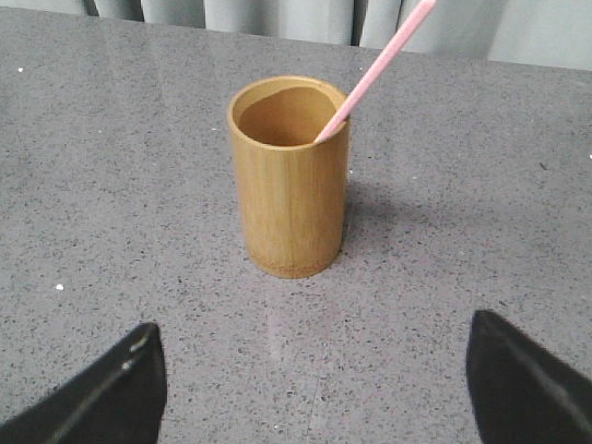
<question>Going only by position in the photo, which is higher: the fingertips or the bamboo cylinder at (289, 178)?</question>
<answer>the bamboo cylinder at (289, 178)</answer>
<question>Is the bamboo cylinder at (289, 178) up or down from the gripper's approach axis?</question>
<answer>down</answer>
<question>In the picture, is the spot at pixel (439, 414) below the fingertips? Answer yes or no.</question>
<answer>yes</answer>
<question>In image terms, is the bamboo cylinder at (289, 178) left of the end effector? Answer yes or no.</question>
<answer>yes</answer>
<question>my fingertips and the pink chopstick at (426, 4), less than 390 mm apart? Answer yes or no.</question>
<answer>yes</answer>
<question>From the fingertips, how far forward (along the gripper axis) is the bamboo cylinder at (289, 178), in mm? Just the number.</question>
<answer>221</answer>
